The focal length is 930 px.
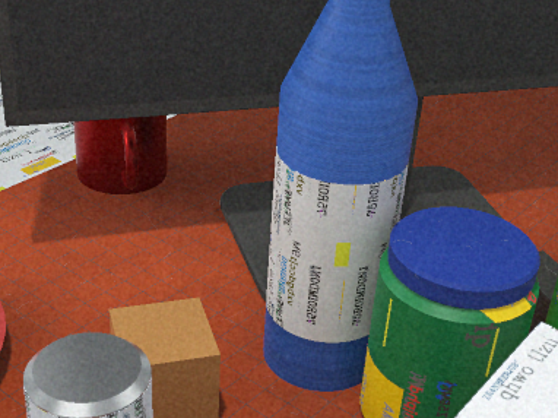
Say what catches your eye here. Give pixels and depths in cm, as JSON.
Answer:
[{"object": "jar", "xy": [443, 320], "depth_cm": 47.8}]

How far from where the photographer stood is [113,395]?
0.375m

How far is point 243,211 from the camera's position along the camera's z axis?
0.738 meters

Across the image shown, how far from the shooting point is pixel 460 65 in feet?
2.203

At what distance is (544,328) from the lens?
1.036ft

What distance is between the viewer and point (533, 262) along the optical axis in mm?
491

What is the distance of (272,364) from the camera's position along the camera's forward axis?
0.591 m

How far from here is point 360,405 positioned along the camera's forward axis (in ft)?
1.872

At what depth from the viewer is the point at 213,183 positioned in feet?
2.600
